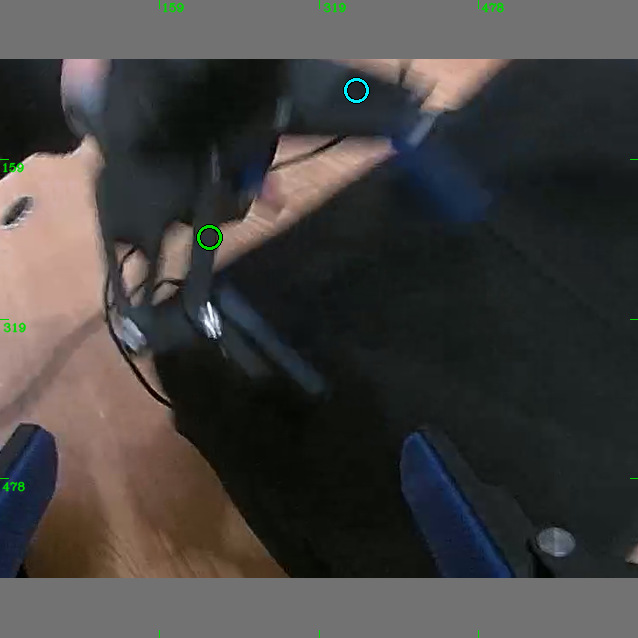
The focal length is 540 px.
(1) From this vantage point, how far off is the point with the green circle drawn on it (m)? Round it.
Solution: 0.20
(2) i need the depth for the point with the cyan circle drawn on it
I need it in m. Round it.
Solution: 0.22
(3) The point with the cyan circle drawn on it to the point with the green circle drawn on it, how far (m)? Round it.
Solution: 0.09
